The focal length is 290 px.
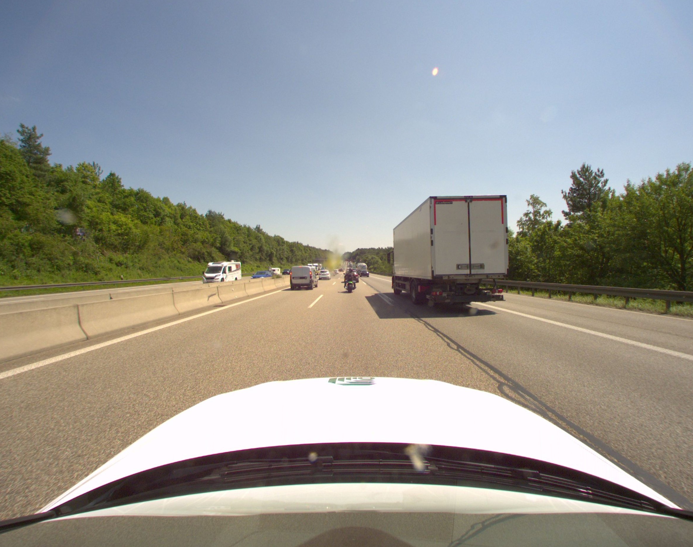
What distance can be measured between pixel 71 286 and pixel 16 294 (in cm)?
461

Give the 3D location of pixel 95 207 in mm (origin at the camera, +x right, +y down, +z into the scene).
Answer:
(-38694, -10062, 44249)

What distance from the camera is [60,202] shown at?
3615 cm

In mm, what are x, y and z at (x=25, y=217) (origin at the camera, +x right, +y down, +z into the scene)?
(-35663, -6132, 31886)

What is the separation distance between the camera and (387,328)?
7409 millimetres

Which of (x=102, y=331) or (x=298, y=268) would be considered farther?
(x=298, y=268)

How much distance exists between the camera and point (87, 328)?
263 inches

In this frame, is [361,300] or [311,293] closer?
[361,300]

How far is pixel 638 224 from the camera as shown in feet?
51.6

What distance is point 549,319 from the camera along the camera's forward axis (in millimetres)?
8151

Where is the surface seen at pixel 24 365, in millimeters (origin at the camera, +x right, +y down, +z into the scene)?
(-5483, 1546, 4938)

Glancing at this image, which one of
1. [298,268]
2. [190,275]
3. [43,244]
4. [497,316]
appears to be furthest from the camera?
[190,275]

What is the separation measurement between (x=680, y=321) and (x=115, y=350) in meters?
13.6

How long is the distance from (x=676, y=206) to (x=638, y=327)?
13.7 meters

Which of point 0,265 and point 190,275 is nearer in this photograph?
point 0,265

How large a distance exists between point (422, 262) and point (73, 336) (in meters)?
9.99

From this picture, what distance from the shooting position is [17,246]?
2757cm

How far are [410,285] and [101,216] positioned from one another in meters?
44.1

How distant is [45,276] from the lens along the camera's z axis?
2884 centimetres

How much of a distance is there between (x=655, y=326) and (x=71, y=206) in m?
52.3

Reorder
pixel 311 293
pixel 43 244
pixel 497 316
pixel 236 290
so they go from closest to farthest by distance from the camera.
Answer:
pixel 497 316
pixel 236 290
pixel 311 293
pixel 43 244

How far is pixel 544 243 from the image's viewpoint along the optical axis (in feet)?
85.6

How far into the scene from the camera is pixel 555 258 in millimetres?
25454
